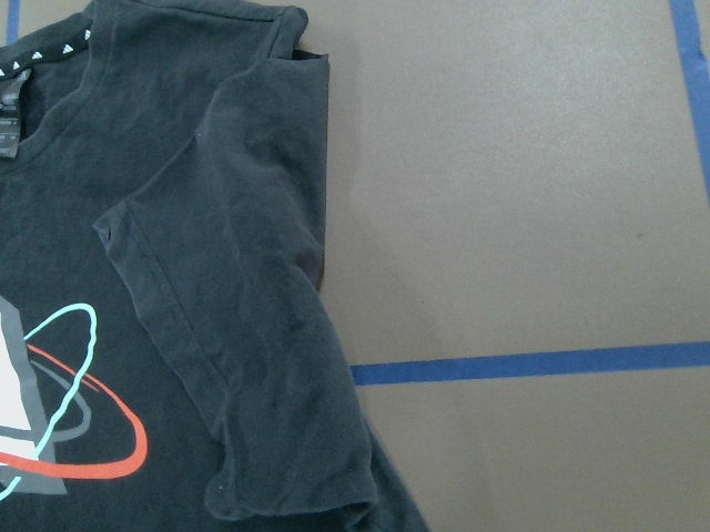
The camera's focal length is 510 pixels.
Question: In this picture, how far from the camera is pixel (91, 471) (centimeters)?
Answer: 27.6 cm.

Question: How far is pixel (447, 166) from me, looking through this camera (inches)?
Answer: 9.9 in.

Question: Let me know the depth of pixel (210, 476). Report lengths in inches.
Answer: 10.1 in.

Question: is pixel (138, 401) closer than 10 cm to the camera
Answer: No.

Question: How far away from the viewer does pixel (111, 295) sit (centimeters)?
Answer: 29.1 cm.

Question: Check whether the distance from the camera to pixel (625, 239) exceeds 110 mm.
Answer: Yes.

